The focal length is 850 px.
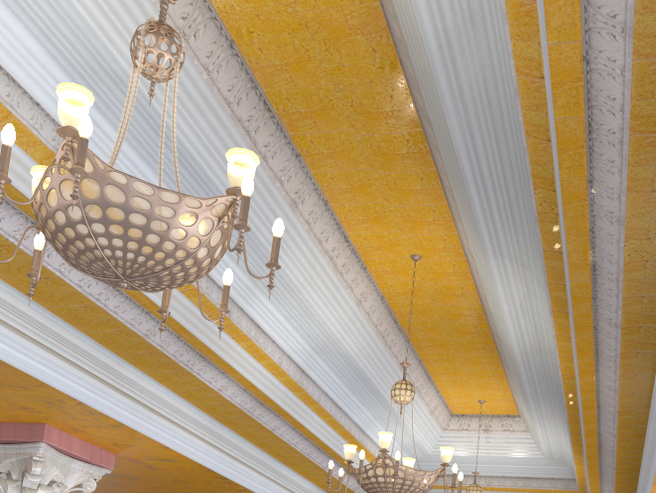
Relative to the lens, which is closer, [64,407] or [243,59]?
[243,59]

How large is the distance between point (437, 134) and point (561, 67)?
1883 mm

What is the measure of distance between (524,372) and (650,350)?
2607mm

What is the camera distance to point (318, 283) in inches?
285

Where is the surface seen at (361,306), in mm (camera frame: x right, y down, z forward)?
(306, 526, 7977)

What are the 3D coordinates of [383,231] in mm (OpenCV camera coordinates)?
(439, -110, 7095)

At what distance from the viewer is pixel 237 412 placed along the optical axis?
812 centimetres

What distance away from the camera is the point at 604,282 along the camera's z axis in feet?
16.3

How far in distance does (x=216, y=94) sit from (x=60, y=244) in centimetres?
248

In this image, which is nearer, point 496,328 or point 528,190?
point 528,190

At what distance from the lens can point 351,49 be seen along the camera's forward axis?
531 centimetres

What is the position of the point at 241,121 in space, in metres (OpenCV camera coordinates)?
(-0.52, -0.71, 5.71)

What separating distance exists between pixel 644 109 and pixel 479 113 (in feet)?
4.37

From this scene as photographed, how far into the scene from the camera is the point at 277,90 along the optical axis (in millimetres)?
5713

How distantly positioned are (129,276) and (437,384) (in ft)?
24.9

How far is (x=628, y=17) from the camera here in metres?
3.16

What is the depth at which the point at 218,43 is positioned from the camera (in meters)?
5.30

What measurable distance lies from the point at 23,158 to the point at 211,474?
4.20 metres

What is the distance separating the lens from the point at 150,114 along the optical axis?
518 cm

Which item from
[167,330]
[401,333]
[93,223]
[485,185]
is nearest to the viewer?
[93,223]

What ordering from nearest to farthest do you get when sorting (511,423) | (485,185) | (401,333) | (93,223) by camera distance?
(93,223) < (485,185) < (401,333) < (511,423)

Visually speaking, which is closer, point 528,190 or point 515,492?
point 528,190

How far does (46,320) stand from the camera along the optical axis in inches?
246
